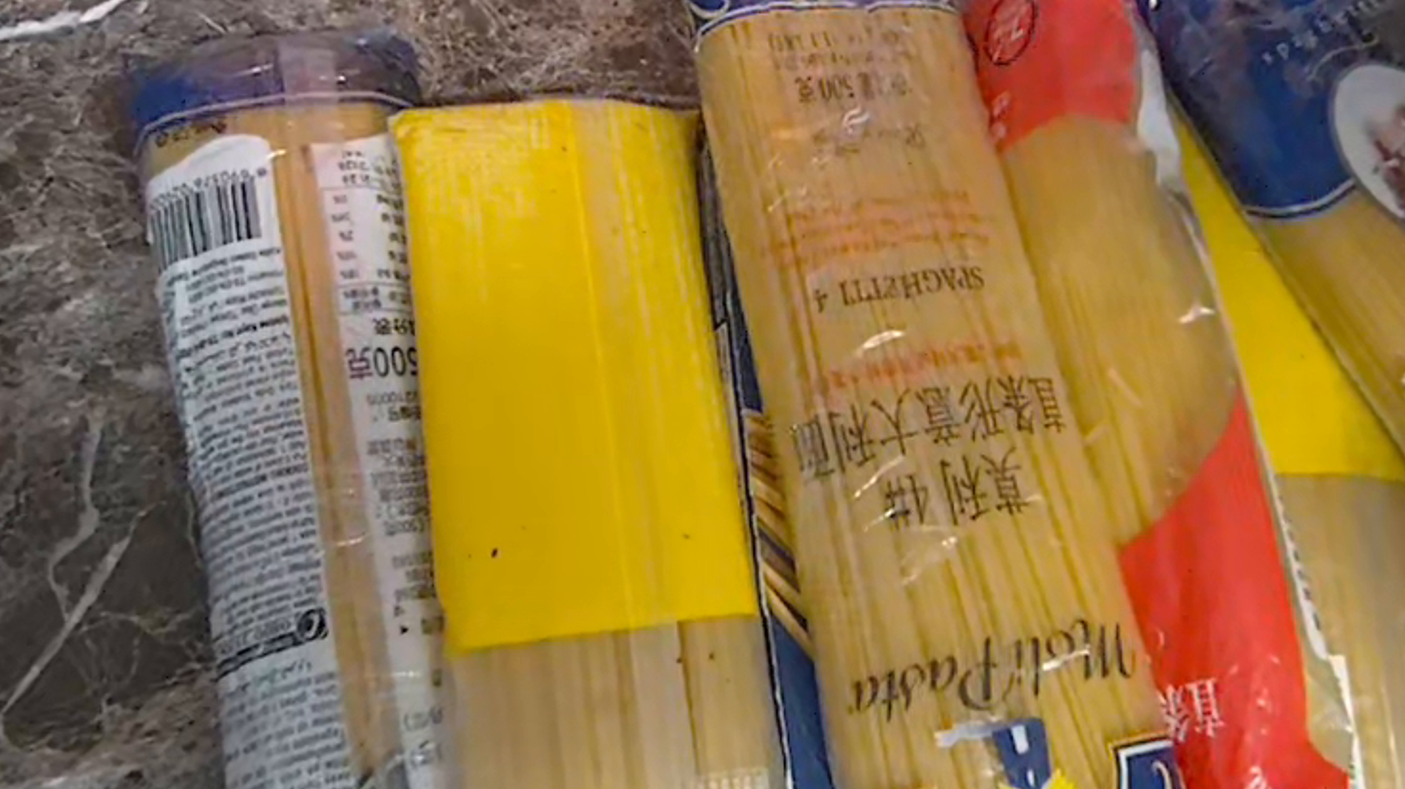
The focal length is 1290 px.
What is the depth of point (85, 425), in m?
0.34
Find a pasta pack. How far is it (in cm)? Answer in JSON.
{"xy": [994, 726], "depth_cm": 28.1}
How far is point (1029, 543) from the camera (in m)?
0.30
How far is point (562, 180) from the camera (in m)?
0.35
